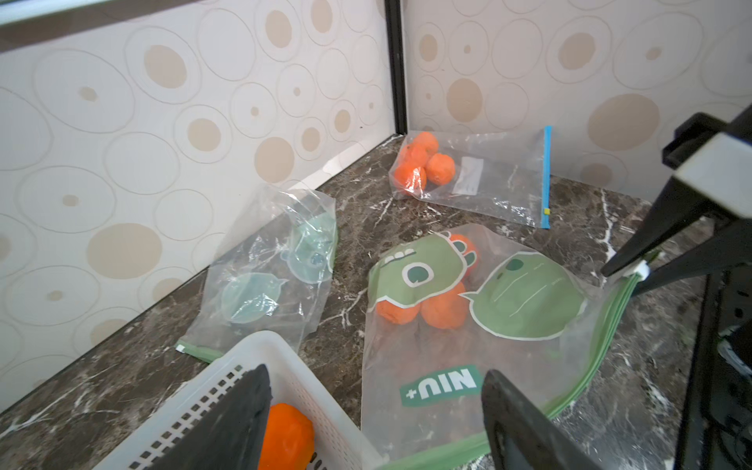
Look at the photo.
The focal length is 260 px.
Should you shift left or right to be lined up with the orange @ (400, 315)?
right

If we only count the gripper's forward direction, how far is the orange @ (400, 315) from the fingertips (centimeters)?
around 21 centimeters

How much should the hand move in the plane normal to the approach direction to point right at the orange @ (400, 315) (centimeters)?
right: 4 centimeters, down: 17 centimeters

